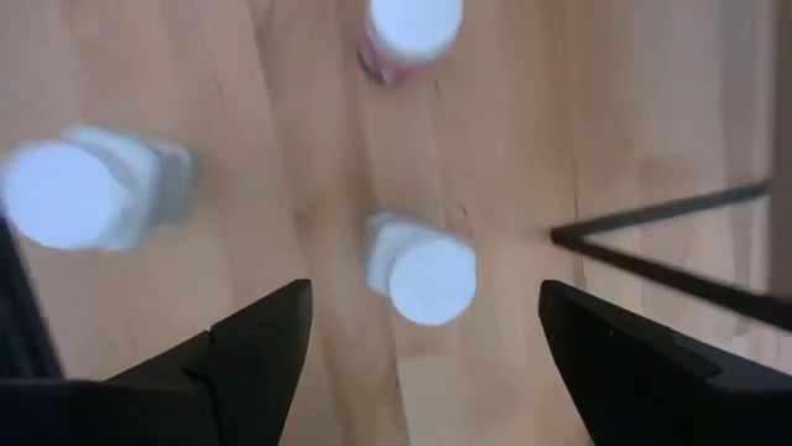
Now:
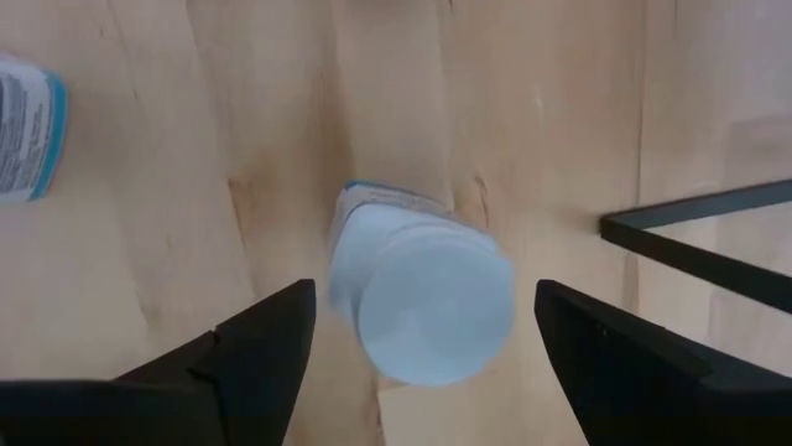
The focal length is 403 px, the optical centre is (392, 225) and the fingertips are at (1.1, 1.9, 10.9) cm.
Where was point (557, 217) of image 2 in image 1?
[519, 232]
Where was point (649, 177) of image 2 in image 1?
[584, 200]
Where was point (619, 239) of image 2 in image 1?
[568, 243]
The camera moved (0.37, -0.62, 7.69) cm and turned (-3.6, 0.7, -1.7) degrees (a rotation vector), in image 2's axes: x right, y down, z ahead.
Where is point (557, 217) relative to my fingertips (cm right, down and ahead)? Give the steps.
In image 1: (519, 232)
Lens distortion: small
Without the rotation = (519, 232) rotated by (3.6, -0.7, 1.7) degrees = (514, 210)
Shift in x = 514 − 557 = -43 px
Pixels from centre = 514 − 392 = 122 px
Depth = (focal length × move right − pixels from centre × move ahead) / shift = (403 × 0.37 − 122 × 7.69) / (-43) = (149.11 − 938.18) / (-43) = -789.07 / (-43) = 18.4 cm
Right of the camera = (x − centre x) × depth / focal length = (557 − 392) × 18.4 / 403 = 7.5 cm
Down from the camera = (y − centre y) × depth / focal length = (217 − 225) × 18.4 / 403 = -0.4 cm
Offset = (right, down, depth) − fingertips = (7.5, -0.4, 18.4) − (1.1, 1.9, 10.9) = (6.4, -2.3, 7.5) cm
Between the fingers? no
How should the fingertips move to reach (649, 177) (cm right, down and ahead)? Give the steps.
In image 1: (584, 200)
Lens distortion: small
Without the rotation = (584, 200) rotated by (3.6, -0.7, 1.7) degrees = (580, 180)
Shift in x = 580 − 649 = -69 px
Pixels from centre = 580 − 392 = 188 px
Depth = (focal length × move right − pixels from centre × move ahead) / shift = (403 × 0.37 − 188 × 7.69) / (-69) = (149.11 − 1445.72) / (-69) = -1296.61 / (-69) = 18.8 cm
Right of the camera = (x − centre x) × depth / focal length = (649 − 392) × 18.8 / 403 = 12.0 cm
Down from the camera = (y − centre y) × depth / focal length = (177 − 225) × 18.8 / 403 = -2.2 cm
Offset = (right, down, depth) − fingertips = (12.0, -2.2, 18.8) − (1.1, 1.9, 10.9) = (10.9, -4.1, 7.9) cm
Between the fingers? no
